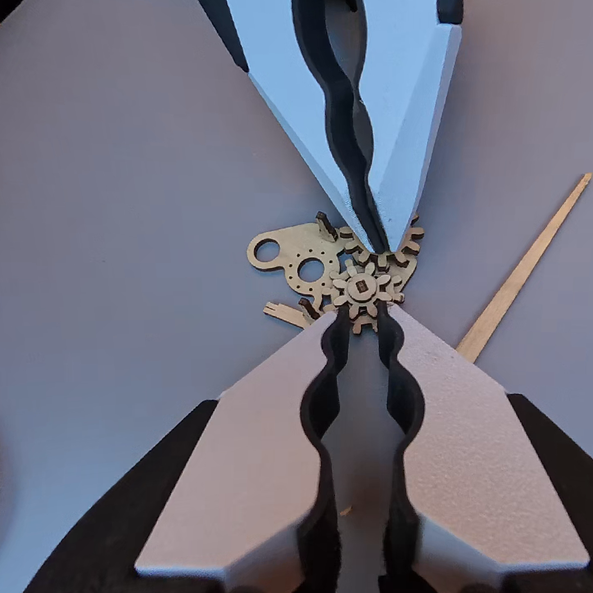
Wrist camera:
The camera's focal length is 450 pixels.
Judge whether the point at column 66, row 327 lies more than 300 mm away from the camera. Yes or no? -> no
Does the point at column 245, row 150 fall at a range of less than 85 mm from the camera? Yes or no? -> no
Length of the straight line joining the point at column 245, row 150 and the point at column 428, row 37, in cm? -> 10.8 cm
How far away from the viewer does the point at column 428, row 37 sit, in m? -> 0.114 m
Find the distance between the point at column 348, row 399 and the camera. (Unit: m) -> 0.151 m
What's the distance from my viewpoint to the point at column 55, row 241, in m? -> 0.215 m
